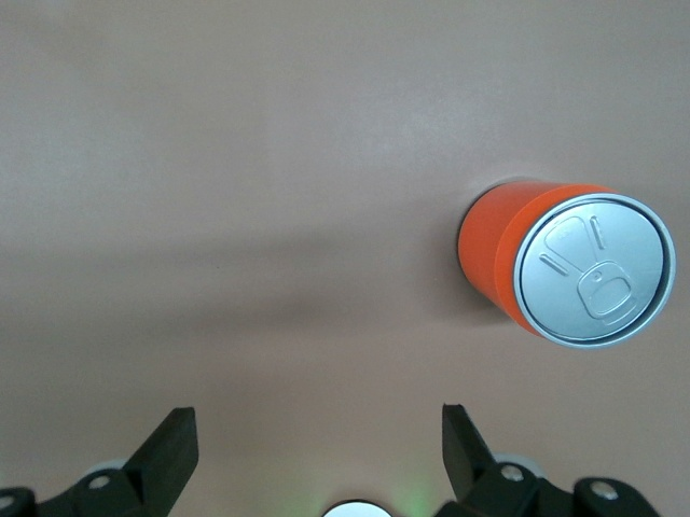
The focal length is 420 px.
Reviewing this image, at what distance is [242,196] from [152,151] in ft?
0.472

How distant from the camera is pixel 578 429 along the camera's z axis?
68.1 cm

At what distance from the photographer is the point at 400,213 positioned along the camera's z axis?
0.615 metres

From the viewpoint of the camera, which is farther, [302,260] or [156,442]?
[302,260]

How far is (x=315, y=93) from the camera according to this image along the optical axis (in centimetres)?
58.2

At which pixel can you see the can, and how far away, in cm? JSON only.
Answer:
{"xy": [566, 270], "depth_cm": 42.6}

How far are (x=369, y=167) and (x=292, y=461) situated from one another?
502mm

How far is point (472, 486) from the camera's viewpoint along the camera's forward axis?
0.377ft

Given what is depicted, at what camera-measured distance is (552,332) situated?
1.448 feet

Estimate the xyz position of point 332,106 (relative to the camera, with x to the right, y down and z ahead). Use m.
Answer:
(-0.021, -0.217, 0.585)

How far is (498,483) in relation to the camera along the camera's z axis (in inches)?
4.04

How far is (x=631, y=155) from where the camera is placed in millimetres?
592

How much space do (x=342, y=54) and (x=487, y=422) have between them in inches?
24.03

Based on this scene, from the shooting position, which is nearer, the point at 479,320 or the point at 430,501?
the point at 479,320

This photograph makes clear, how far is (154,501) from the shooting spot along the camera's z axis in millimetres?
125

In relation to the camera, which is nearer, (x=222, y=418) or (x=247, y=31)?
(x=247, y=31)

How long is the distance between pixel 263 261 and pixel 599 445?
2.063 ft

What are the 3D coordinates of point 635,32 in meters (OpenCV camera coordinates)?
(0.389, -0.308, 0.559)
